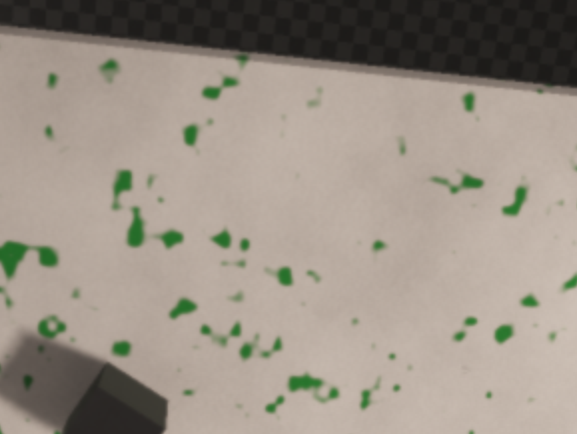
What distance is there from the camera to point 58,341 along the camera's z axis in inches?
6.39

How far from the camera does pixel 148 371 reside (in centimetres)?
16.6

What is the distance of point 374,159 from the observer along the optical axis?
16.9cm

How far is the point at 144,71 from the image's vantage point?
15.9cm

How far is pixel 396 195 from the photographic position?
0.170 metres

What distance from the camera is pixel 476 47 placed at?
79.5 centimetres

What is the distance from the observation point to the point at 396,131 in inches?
6.64
